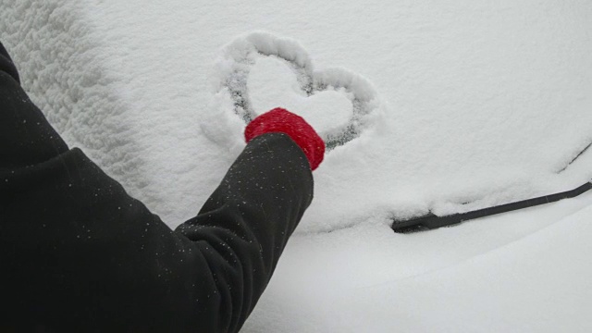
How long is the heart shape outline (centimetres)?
~26.7cm

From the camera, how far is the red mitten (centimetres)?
~104.8cm

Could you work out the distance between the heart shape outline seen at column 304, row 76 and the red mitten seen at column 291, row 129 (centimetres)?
~18.1cm

